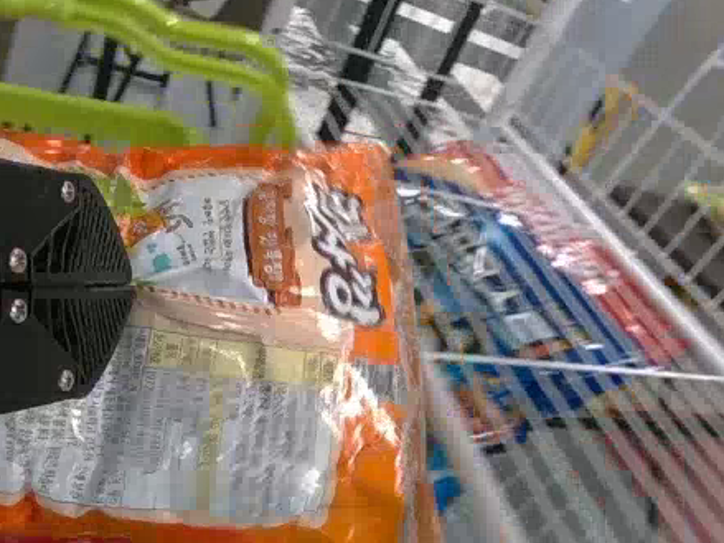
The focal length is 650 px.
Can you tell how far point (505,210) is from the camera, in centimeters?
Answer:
Around 53.8cm.
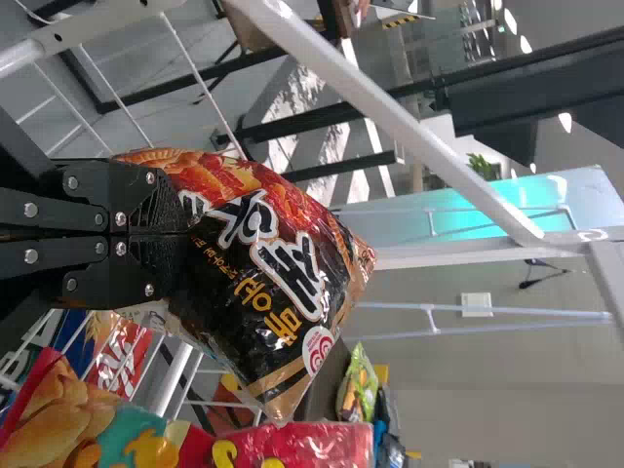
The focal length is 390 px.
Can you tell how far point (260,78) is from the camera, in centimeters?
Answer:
Around 260.0cm.
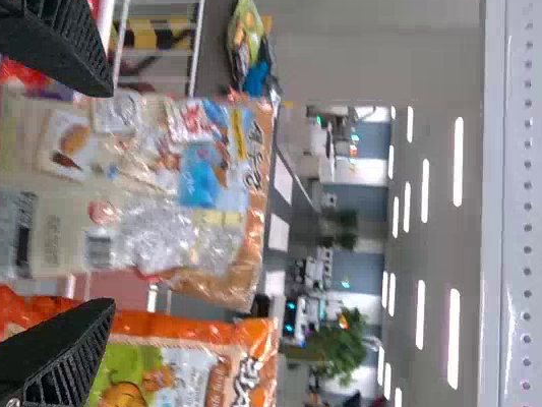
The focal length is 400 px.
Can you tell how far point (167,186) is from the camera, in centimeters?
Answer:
Around 26.9cm.
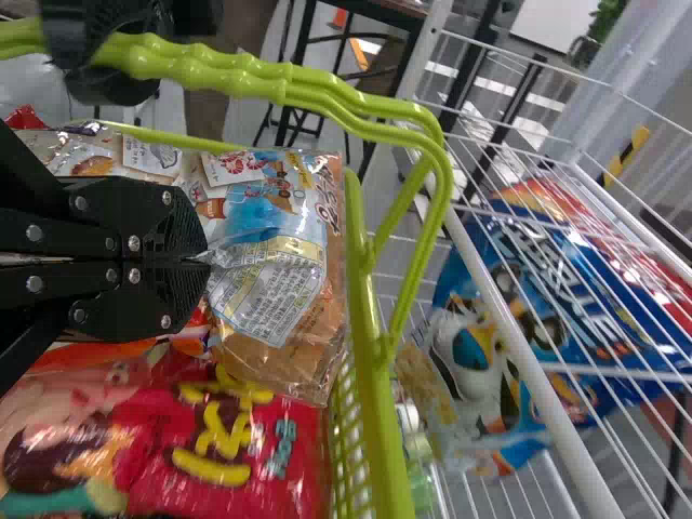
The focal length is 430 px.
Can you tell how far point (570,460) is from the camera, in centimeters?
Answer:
Around 20.2cm.
